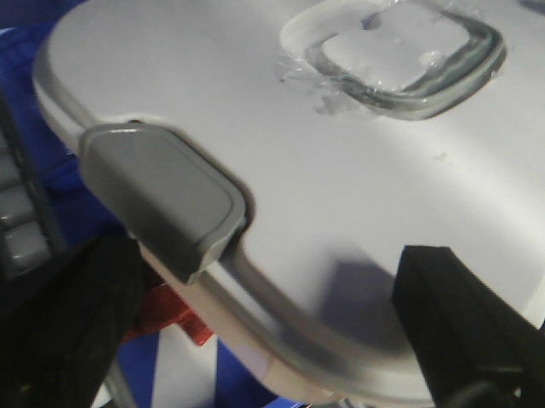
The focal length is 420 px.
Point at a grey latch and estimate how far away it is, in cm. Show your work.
Location: (171, 199)
Edge pixels: (124, 224), (194, 151)
Size in pixels = sqrt((194 - 124)**2 + (224 - 151)**2) = 101 px
Physical size ~ 3.3 cm
Depth = focal length * physical size / size in pixels = 420 * 3.3 / 101 = 13.7 cm
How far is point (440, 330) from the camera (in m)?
0.084
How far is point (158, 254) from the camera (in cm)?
12.6
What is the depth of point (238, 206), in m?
0.128
